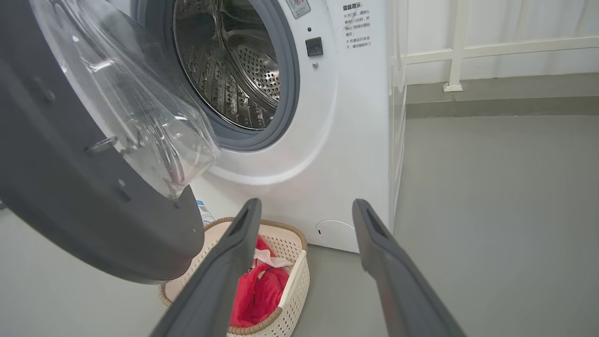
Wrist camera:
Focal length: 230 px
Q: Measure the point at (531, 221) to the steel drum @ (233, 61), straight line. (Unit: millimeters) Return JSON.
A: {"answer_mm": 844}
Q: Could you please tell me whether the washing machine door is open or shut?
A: Wide open
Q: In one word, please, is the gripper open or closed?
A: Open
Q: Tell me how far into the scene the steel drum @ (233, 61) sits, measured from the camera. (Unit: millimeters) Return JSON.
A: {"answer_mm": 669}
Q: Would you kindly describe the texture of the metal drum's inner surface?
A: Dotted with small holes
